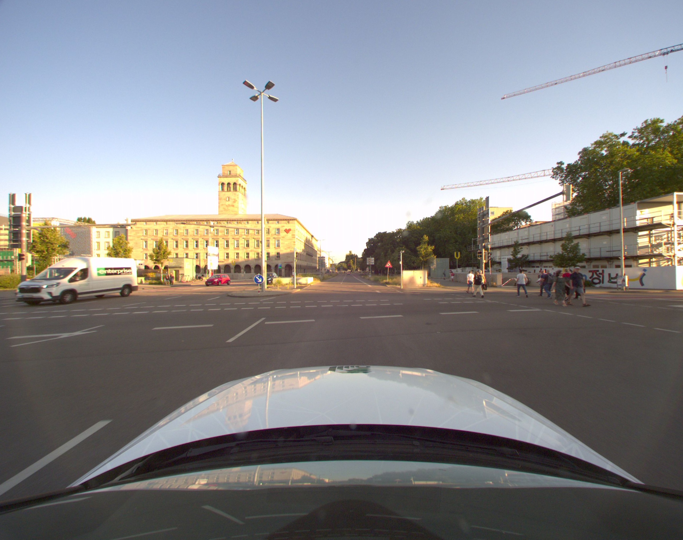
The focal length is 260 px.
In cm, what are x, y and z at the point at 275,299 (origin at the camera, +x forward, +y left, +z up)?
(1543, 427, -183)

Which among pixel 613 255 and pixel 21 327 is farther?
pixel 613 255

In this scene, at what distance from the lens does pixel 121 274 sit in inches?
694

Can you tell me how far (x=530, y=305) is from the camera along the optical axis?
11966 mm

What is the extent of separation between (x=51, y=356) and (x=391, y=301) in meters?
12.0

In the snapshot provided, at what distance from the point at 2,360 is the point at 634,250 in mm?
42277

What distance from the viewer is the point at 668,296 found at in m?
16.7

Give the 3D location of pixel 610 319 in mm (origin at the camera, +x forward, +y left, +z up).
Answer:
(7969, -8244, -1586)

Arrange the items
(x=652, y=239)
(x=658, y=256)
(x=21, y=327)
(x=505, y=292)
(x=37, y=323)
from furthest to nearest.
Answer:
(x=652, y=239)
(x=658, y=256)
(x=505, y=292)
(x=37, y=323)
(x=21, y=327)

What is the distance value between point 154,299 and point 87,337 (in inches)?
478

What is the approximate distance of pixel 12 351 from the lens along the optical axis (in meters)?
5.36

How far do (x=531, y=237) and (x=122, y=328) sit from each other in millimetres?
49354

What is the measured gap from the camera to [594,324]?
23.9 feet

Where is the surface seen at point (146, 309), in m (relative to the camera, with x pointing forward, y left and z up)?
(11.63, 9.08, -1.87)

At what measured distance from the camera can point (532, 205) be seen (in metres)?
15.2

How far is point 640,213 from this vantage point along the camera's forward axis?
26131mm

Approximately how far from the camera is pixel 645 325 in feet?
23.4

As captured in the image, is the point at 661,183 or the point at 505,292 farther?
the point at 661,183

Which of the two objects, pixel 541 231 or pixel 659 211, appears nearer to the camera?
pixel 659 211

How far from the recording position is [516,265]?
38.4m

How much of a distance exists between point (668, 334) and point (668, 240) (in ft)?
108

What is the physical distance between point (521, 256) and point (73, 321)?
170 ft

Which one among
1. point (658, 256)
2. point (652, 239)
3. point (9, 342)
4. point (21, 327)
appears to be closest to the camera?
point (9, 342)
